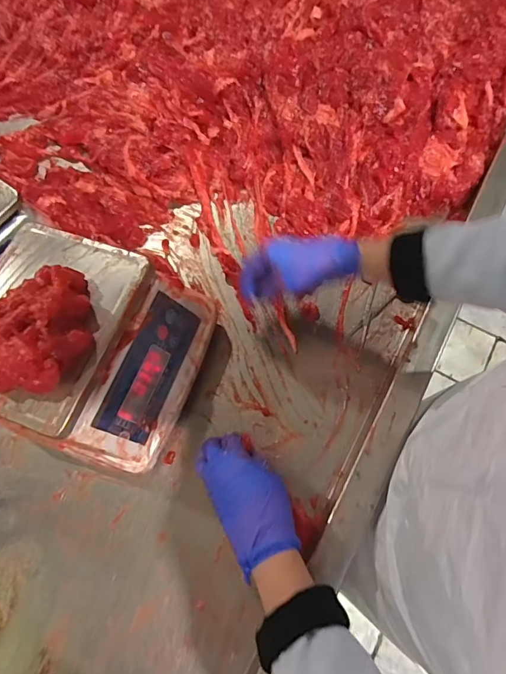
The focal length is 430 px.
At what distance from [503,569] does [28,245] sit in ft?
1.737

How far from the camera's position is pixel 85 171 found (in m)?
0.709

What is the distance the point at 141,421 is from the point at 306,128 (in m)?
0.489

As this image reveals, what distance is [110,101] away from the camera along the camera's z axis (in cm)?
67.7

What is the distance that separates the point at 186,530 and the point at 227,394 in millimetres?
163

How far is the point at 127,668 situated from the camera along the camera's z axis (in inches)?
19.37

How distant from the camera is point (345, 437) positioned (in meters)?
0.548

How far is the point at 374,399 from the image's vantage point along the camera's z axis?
55.8 centimetres

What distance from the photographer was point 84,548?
53.7 cm

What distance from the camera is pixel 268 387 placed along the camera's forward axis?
1.888ft

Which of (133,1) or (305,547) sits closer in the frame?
(305,547)

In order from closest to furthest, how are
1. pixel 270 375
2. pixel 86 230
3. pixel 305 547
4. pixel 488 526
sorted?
pixel 488 526
pixel 305 547
pixel 270 375
pixel 86 230

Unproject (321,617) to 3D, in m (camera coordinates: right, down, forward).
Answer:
(0.061, 0.239, 0.394)

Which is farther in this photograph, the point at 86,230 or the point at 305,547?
the point at 86,230

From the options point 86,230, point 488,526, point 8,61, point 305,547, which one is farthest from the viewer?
point 8,61

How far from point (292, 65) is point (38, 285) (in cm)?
49.9

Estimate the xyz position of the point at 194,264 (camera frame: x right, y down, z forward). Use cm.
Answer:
(-8.6, -11.1, 64.5)

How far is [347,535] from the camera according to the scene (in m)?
0.481

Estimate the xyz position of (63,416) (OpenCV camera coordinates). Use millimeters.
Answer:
(-182, 74, 435)

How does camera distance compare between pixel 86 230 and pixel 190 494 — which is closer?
pixel 190 494

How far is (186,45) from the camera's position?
2.265 ft

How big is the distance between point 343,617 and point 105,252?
430mm

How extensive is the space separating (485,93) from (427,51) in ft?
0.364
